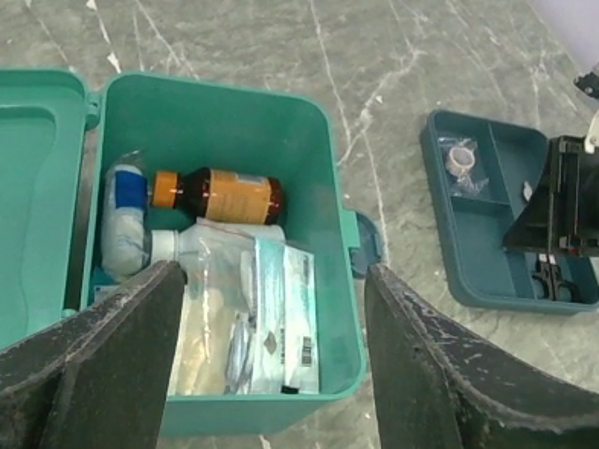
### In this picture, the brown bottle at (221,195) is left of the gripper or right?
To center on the brown bottle at (221,195), the arm must translate left.

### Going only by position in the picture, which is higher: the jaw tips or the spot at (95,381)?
The jaw tips are higher in the picture.

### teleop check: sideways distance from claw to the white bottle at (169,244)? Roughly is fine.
Lining my fingers up with the white bottle at (169,244) takes a sideways move of 9 cm left.

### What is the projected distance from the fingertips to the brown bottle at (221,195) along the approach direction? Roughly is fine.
In the pointing direction, the distance still to close between the jaws and the brown bottle at (221,195) is 22 cm.

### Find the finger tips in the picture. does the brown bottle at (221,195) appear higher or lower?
The brown bottle at (221,195) is higher in the picture.

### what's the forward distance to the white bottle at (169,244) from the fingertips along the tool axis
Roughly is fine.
Along the tool axis, the white bottle at (169,244) sits beyond the tool tip by 18 cm.

